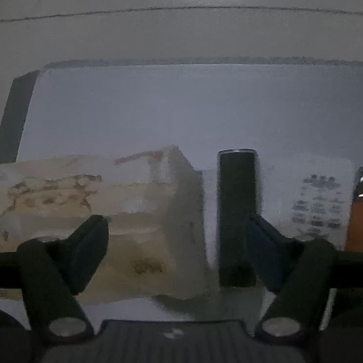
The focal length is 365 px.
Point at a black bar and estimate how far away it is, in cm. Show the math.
Location: (237, 199)
Edges: (237, 150), (237, 287)
Apparent size = 287 − 150 = 137 px
Real size ≈ 8.8 cm
Distance = focal length × real size / apparent size = 365 × 8.8 / 137 = 23.4 cm
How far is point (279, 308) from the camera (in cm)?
6.3
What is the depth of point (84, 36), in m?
0.345
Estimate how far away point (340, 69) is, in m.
0.266
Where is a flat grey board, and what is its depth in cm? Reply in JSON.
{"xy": [225, 106], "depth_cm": 27.5}
